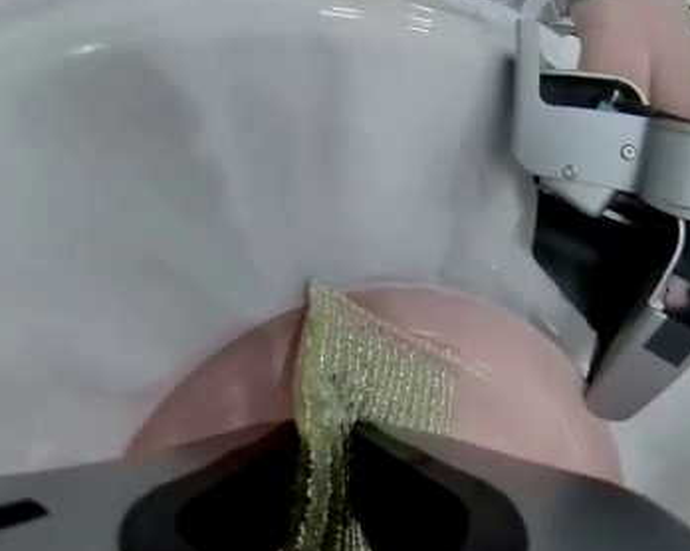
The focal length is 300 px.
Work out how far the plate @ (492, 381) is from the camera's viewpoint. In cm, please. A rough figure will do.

14

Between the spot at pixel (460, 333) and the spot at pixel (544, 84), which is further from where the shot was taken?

spot at pixel (460, 333)

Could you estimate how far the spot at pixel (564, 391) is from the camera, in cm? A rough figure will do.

13

